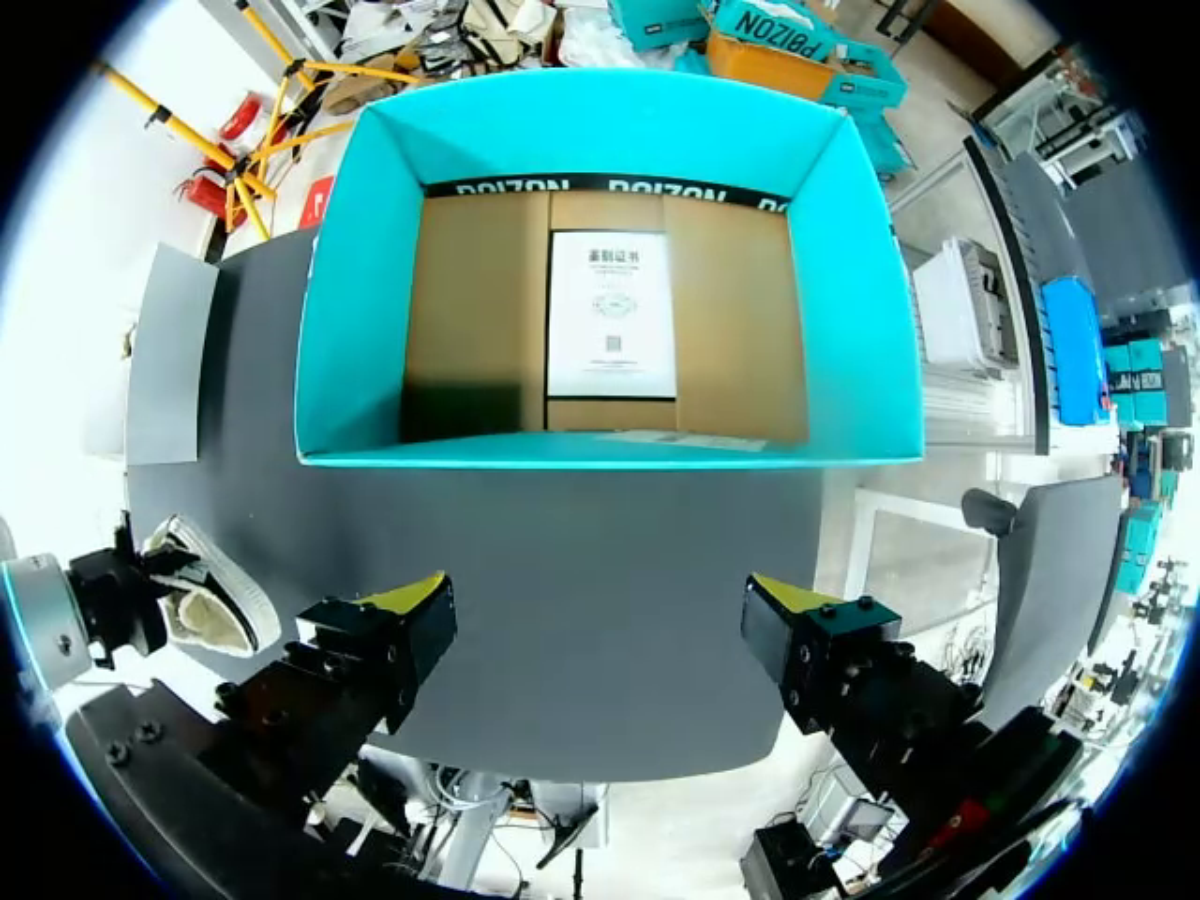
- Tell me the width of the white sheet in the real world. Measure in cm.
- 11.3 centimeters.
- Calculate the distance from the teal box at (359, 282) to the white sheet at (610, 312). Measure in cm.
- 22.0 centimeters.
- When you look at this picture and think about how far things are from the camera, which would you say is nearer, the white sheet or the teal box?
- The teal box.
